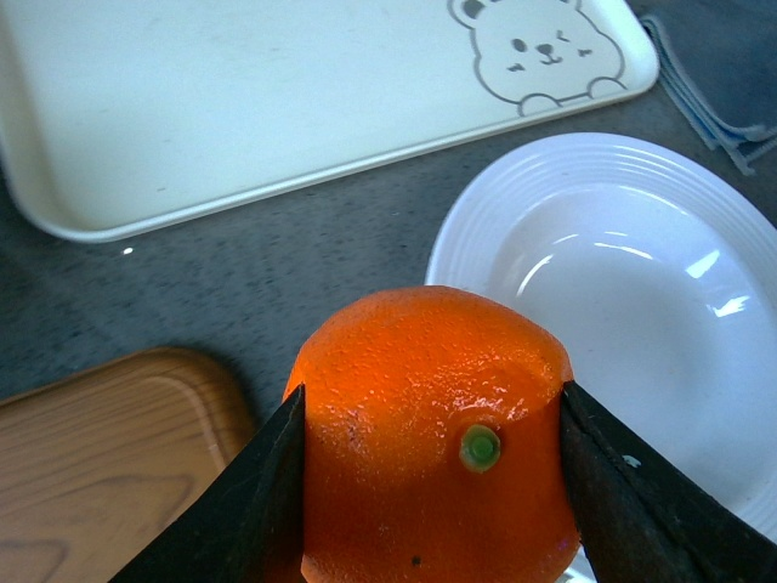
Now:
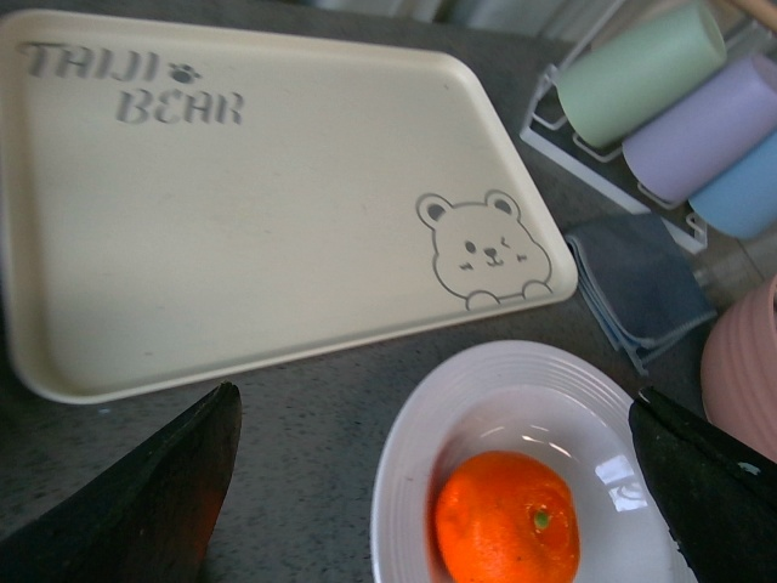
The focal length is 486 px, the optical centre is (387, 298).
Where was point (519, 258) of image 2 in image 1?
[581, 52]
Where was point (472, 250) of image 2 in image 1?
[522, 49]
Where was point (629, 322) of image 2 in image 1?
[728, 113]
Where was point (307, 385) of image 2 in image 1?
[341, 210]
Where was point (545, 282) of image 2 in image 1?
[616, 77]
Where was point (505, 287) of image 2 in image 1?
[566, 87]
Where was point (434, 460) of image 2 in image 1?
[492, 270]
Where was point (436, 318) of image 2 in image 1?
[484, 128]
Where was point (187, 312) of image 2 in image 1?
[197, 144]
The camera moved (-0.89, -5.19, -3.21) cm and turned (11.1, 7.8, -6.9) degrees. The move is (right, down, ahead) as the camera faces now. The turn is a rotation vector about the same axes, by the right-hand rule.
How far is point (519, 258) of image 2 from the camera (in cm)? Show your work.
Same point in image 1: (581, 52)
Lens distortion: small
Corrected for the turn = (581, 52) rotated by (-11.1, -7.8, 6.9) degrees = (517, 187)
Disparity in y = 187 - 258 = -71 px
Pixels from centre = 187 - 298 = -111 px
Depth = (focal length · move down - pixels from centre · move ahead) / disparity = (486 · (-5.19) - (-111) · (-3.21)) / (-71) = (-2522.34 - 356.31) / (-71) = -2878.65 / (-71) = 40.5 cm
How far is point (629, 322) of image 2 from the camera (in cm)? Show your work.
Same point in image 1: (728, 113)
Lens distortion: small
Corrected for the turn = (728, 113) rotated by (-11.1, -7.8, 6.9) degrees = (637, 257)
Disparity in y = 257 - 322 = -65 px
Pixels from centre = 257 - 298 = -41 px
Depth = (focal length · move down - pixels from centre · move ahead) / disparity = (486 · (-5.19) - (-41) · (-3.21)) / (-65) = (-2522.34 - 131.61) / (-65) = -2653.95 / (-65) = 40.8 cm
